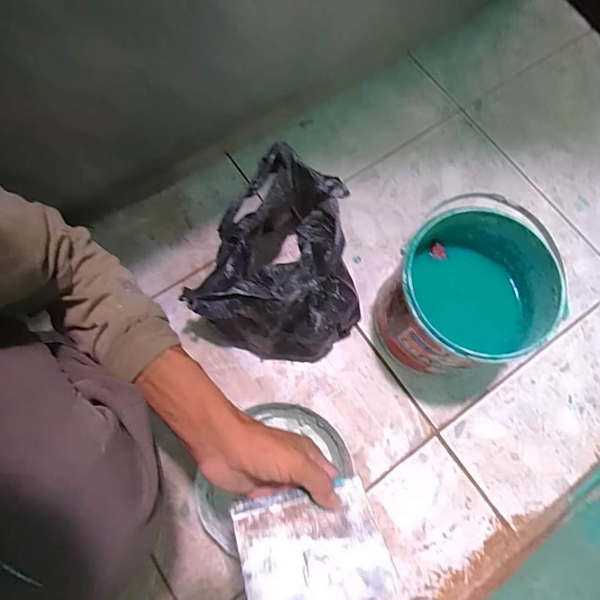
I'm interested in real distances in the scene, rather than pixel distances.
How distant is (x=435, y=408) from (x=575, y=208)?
16.74 inches

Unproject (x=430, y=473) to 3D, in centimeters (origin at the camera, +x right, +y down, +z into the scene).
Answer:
(18.1, 24.1, 58.7)

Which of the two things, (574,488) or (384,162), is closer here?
(574,488)

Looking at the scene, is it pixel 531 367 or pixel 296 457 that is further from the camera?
pixel 531 367

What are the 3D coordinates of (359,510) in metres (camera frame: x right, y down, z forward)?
(0.052, 0.184, 0.370)

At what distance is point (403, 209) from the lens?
2.300 ft

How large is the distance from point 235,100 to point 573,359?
68.4 cm

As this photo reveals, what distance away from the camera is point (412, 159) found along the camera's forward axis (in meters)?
0.740

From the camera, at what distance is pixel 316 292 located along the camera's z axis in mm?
543

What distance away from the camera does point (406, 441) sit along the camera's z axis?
0.598 m

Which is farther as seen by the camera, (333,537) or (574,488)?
(574,488)

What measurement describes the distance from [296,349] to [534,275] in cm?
31.9

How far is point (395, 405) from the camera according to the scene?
614 millimetres

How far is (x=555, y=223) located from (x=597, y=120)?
23.5 cm

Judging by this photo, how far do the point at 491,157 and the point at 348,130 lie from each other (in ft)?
0.833

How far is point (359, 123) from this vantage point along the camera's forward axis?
74.6 centimetres

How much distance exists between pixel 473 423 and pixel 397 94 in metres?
0.566

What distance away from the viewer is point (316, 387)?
0.616 meters

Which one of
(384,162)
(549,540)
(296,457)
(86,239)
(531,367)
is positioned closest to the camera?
(296,457)

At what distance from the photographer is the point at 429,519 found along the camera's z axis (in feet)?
1.871

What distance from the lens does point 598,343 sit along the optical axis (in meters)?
0.650

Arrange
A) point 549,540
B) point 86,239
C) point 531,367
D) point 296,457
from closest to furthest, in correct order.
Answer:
point 296,457 < point 86,239 < point 549,540 < point 531,367

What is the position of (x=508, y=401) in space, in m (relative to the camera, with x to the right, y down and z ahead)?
(0.306, 0.149, 0.621)
